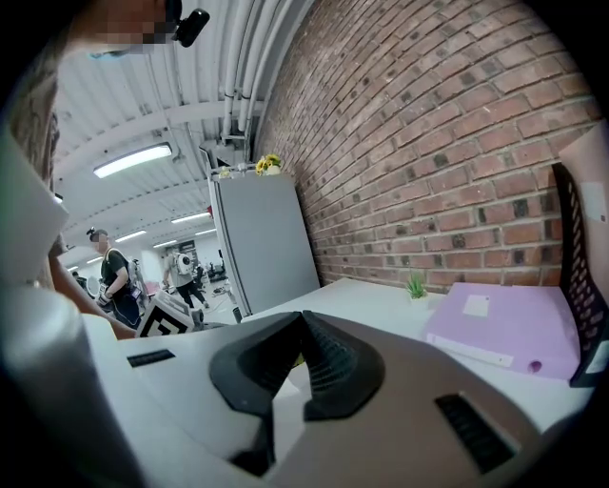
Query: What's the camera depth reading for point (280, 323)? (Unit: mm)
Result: 86
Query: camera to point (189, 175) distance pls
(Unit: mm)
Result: 2492
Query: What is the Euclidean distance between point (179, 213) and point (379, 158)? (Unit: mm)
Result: 4680
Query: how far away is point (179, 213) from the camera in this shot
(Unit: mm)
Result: 3210
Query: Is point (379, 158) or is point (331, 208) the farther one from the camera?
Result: point (331, 208)
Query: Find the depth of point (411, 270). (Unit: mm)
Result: 460
